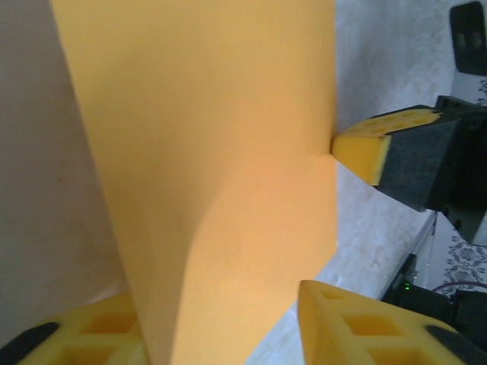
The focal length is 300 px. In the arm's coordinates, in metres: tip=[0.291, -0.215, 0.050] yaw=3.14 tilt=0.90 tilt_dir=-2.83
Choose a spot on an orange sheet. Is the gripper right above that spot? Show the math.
Orange sheet: pixel (207, 96)
Spot straight below the gripper: (169, 259)
Offset right in the picture ≈ 0.021 m
Offset up in the picture ≈ 0.062 m
Picture right, in the arm's axes = (cos(yaw), sin(yaw)) = (cos(3.14), sin(3.14)) = (-1.000, 0.002)
Picture up, in the arm's axes = (-sin(yaw), cos(yaw)) = (-0.002, -1.000)
Move = offset right × picture right + offset up × picture up = 0.021 × (-1.000, 0.002) + 0.062 × (-0.002, -1.000) = (-0.021, -0.062) m
Goal = tip + move = (0.291, -0.215) + (-0.021, -0.062) = (0.270, -0.277) m
Distance to move = √((-0.021)² + (-0.062)²) = 0.065 m
Lined up (within 0.02 m)? 0.065 ≥ 0.02, so no
